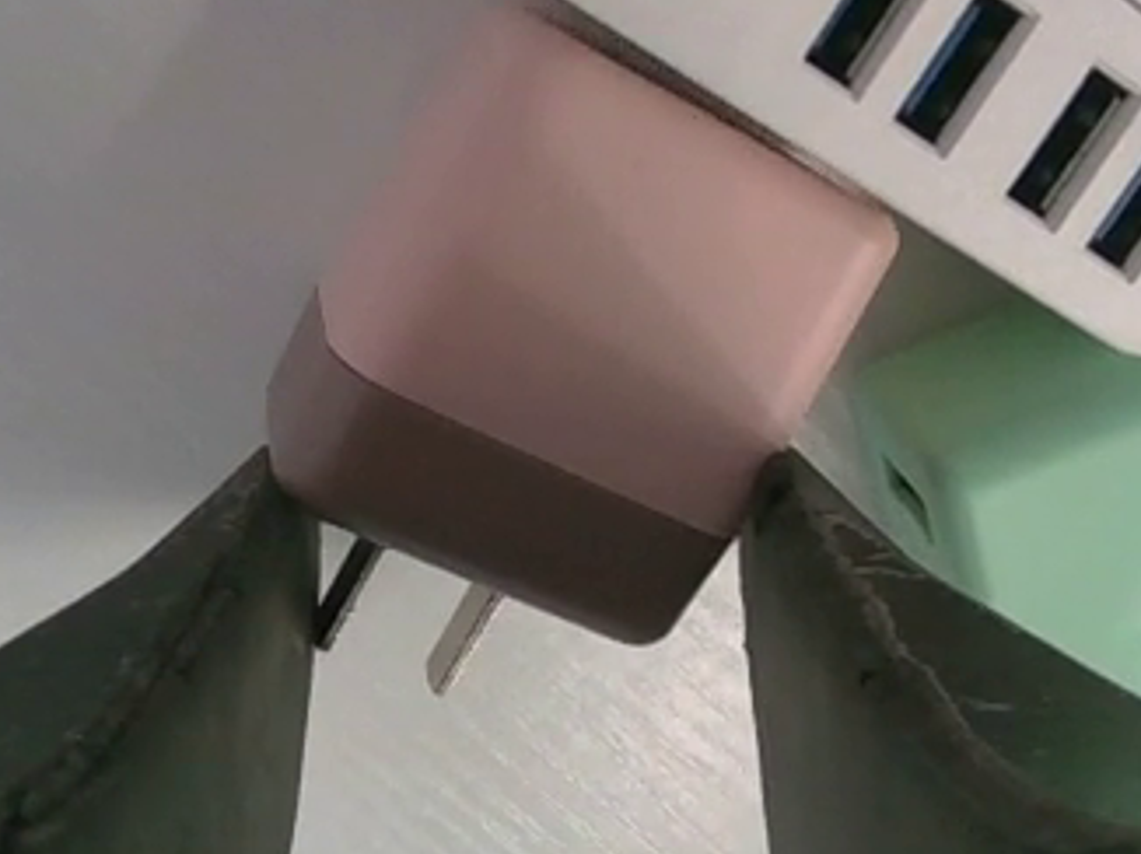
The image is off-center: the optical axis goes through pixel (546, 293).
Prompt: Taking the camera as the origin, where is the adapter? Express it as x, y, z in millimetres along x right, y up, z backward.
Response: (54, -19, -140)

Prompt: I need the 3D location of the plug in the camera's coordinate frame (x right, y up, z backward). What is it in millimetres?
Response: (4, -3, -123)

